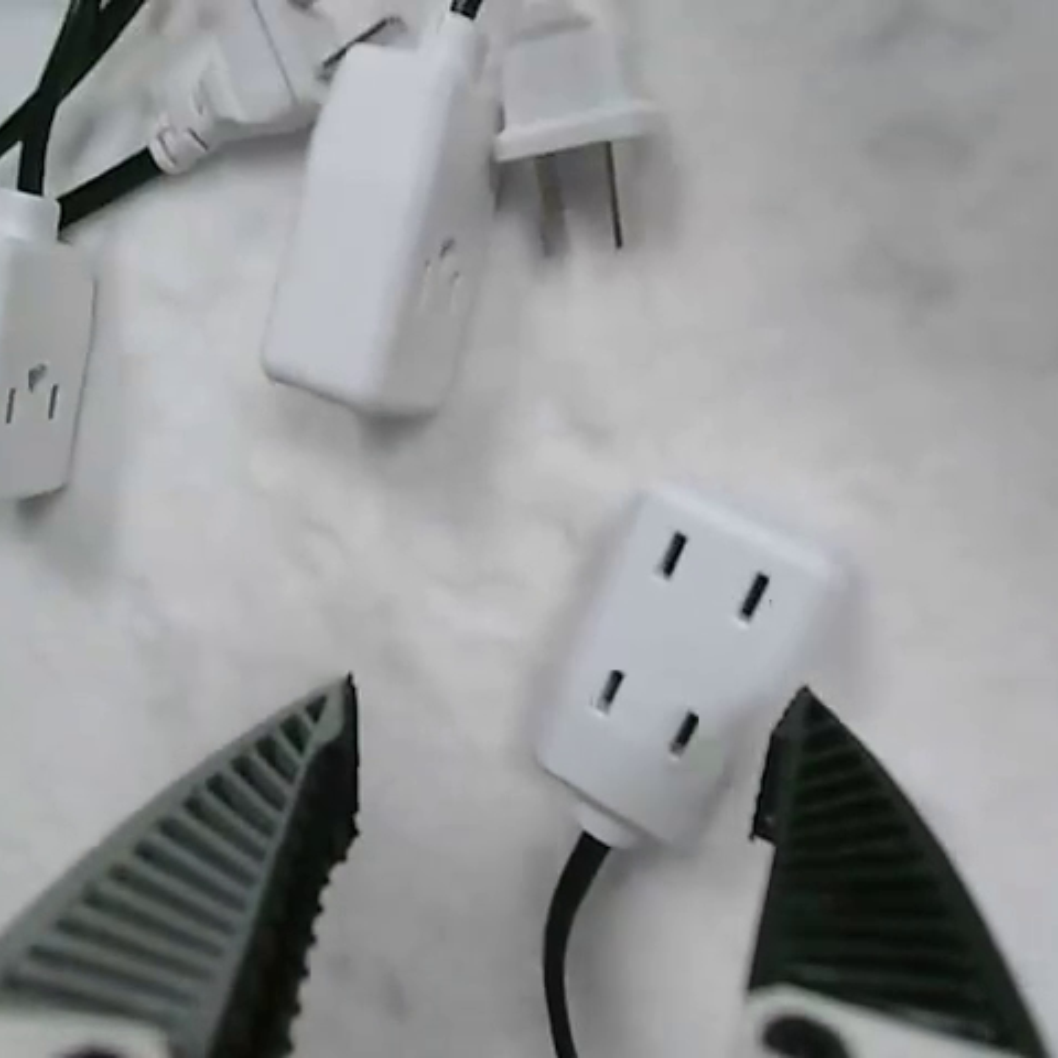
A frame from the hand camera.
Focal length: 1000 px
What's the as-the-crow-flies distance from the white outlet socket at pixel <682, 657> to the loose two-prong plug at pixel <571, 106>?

roughly 78 millimetres

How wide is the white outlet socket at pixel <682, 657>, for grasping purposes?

roughly 28 millimetres

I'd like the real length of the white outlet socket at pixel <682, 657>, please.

roughly 49 millimetres

